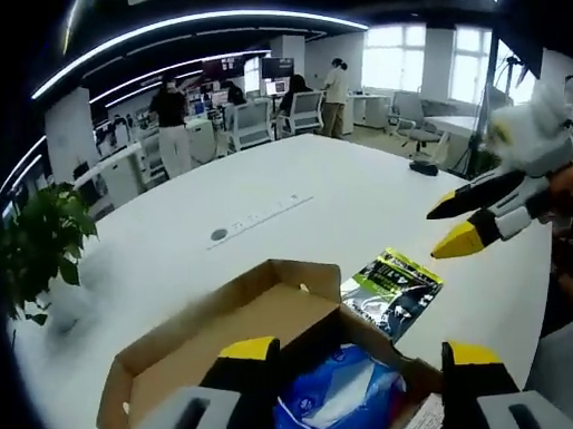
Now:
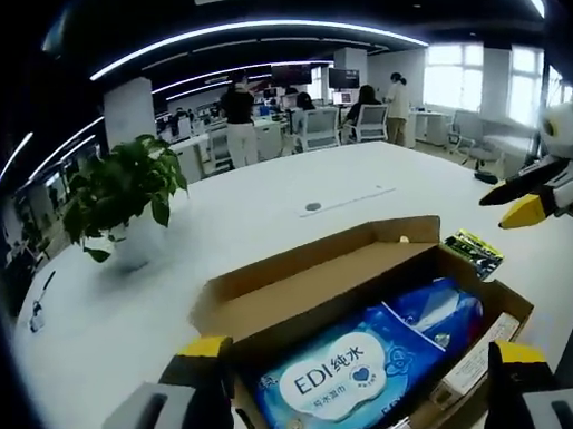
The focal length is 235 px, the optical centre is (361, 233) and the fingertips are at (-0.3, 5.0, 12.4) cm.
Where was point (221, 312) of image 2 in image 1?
[133, 392]
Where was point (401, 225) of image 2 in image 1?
[300, 271]
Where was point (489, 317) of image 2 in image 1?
[415, 395]
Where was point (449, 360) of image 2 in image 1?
out of view
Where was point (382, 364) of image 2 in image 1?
out of view
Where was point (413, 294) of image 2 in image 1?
[311, 375]
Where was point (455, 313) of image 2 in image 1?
[364, 404]
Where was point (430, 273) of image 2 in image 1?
[337, 338]
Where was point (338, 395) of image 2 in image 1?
out of view
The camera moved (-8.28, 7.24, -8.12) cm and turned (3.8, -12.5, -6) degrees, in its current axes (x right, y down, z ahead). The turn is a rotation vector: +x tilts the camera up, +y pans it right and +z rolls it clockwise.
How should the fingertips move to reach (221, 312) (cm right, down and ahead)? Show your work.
Same point in image 1: (133, 392)
Lens distortion: too large to triangulate
Depth by eye ~ 25.6 cm
Right of the camera ~ -18.4 cm
Down from the camera ~ 10.3 cm
From the fingertips = (right, down, depth) - fingertips = (-18.4, 10.3, 25.6) - (-0.3, 5.0, 12.4) = (-18.1, 5.3, 13.2) cm
Would closing now pinch that exact spot? no
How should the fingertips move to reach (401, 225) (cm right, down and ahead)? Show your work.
Same point in image 1: (300, 271)
Lens distortion: small
Without the rotation = (300, 271) rotated by (-3.8, 12.5, 6) degrees = (348, 282)
Shift in y = 282 - 225 = 57 px
Pixels from centre = 282 - 233 = 49 px
Depth = (focal length * move down - pixels from centre * move ahead) / shift = (235 * 7.24 - 49 * (-8.12)) / 57 = (1701.4 - (-397.88)) / 57 = 2099.28 / 57 = 36.8 cm
Right of the camera = (x - centre x) * depth / focal length = (401 - 361) * 36.8 / 235 = 6.3 cm
Down from the camera = (y - centre y) * depth / focal length = (225 - 233) * 36.8 / 235 = -1.3 cm
From the fingertips = (right, down, depth) - fingertips = (6.3, -1.3, 36.8) - (-0.3, 5.0, 12.4) = (6.6, -6.3, 24.4) cm
Would closing now pinch that exact spot? no
